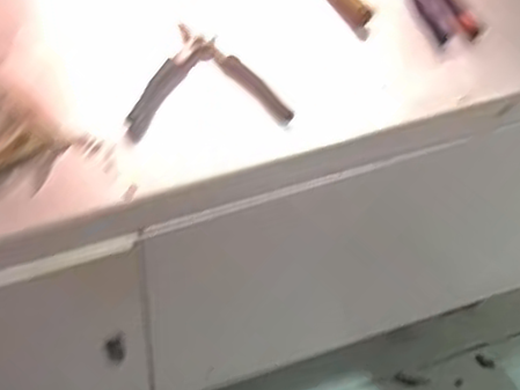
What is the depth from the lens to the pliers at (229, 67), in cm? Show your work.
Edge pixels: (126, 117), (293, 117)
Real span across the view ≈ 19.3 cm
Apparent span = 293 − 126 = 167 px
Focal length ≈ 770 px
Distance from the camera = focal length × real span / apparent span = 770 × 19.3 / 167 = 89.0 cm
